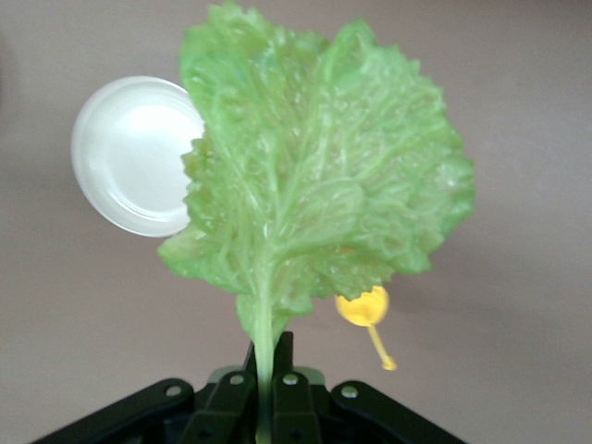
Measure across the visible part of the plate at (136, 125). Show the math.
Real size: about 19.4 cm
Opposite edges: (122, 228), (146, 76)
Size in the image = sqrt((146 - 122)^2 + (228 - 76)^2) = 154 px
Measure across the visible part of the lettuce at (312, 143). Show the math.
Real size: about 10.7 cm
Opposite edges: (164, 259), (416, 62)
Size in the image = sqrt((416 - 164)^2 + (259 - 62)^2) = 320 px
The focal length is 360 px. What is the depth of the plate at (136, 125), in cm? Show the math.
Depth = focal length * real size / size in the image = 360 * 19.4 / 154 = 45.4 cm
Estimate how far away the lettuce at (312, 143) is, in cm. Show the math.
Depth = focal length * real size / size in the image = 360 * 10.7 / 320 = 12.0 cm
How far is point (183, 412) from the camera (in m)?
0.106
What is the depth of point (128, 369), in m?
0.538
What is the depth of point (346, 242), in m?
0.123
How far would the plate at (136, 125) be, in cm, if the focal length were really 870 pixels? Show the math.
Depth = focal length * real size / size in the image = 870 * 19.4 / 154 = 109.6 cm
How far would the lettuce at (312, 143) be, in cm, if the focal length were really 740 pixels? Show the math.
Depth = focal length * real size / size in the image = 740 * 10.7 / 320 = 24.7 cm
